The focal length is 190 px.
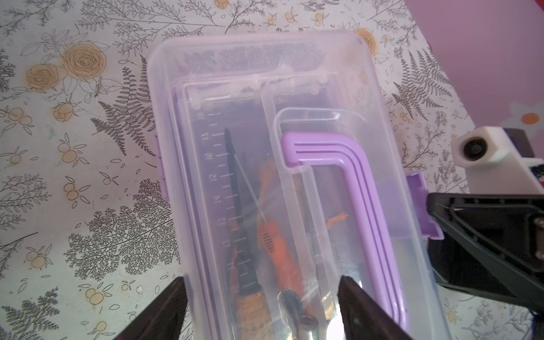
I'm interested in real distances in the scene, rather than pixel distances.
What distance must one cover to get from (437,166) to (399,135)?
0.253 feet

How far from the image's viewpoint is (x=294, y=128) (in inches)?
4.86

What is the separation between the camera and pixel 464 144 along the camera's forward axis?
0.622ft

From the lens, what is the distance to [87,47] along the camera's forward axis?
0.208m

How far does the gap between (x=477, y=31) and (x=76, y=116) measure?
0.584m

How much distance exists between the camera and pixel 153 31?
22.6cm

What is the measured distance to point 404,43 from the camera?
0.310 meters

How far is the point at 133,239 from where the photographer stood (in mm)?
194

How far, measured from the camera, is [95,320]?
180 millimetres

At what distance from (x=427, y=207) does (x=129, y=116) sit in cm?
28.8

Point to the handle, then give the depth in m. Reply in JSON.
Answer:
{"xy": [353, 164], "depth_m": 0.112}

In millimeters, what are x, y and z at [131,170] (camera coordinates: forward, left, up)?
(202, 141, 7)

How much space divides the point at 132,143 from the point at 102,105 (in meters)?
0.049

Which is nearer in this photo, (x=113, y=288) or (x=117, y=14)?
(x=113, y=288)

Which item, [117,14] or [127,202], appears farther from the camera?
[117,14]

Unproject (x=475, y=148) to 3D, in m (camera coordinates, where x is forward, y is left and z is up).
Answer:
(0.181, -0.202, 0.027)

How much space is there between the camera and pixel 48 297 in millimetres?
174
